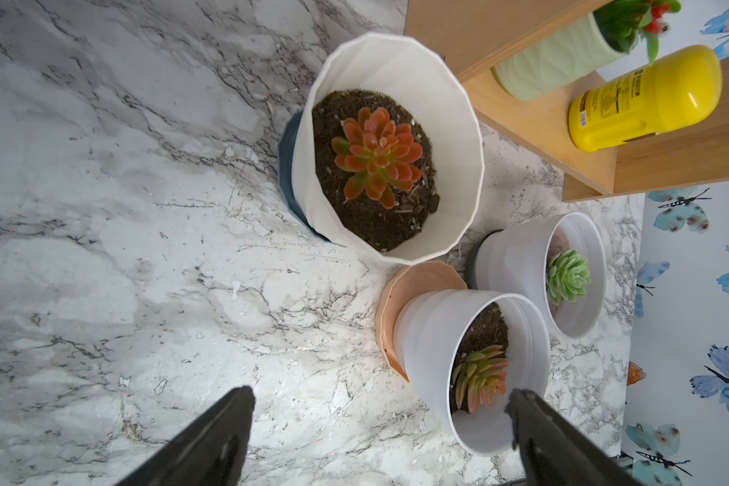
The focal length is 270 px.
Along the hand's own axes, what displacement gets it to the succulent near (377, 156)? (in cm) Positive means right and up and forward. -0.2, +5.6, +13.1
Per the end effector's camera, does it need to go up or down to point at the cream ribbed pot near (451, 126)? up
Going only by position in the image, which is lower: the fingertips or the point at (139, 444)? The point at (139, 444).
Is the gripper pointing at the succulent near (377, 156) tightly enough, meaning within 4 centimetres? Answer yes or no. No.
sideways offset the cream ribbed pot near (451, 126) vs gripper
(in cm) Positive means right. +5.8
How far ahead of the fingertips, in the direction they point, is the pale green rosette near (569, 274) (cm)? 19.4
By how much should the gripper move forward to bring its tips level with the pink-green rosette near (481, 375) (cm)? 11.2
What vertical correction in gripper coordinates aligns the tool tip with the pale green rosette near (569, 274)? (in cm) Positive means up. -7.2
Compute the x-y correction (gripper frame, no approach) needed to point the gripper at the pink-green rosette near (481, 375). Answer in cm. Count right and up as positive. +9.2, -12.3
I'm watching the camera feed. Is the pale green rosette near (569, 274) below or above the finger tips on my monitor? Above.
